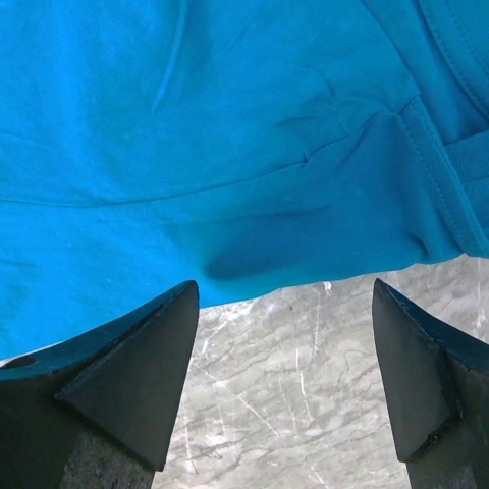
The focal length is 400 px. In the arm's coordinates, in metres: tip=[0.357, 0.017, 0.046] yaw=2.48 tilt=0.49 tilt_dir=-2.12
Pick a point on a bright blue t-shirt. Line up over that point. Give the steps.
Bright blue t-shirt: pixel (250, 148)
Going straight down, the gripper lands at: (288, 269)
Error right in the image ~ -0.014 m
Error up in the image ~ 0.049 m
Image right, in the arm's axes = (cos(yaw), sin(yaw)) = (cos(2.48), sin(2.48)) = (-0.789, 0.614)
Image up, in the arm's axes = (-sin(yaw), cos(yaw)) = (-0.614, -0.789)
Move = error right * image right + error up * image up = -0.014 * (-0.789, 0.614) + 0.049 * (-0.614, -0.789) = (-0.019, -0.047) m
Goal = tip + move = (0.357, 0.017) + (-0.019, -0.047) = (0.338, -0.030) m
Distance to move = sqrt((-0.019)**2 + (-0.047)**2) = 0.051 m
Lined up to begin with (within 0.02 m)? 0.051 >= 0.02, so no
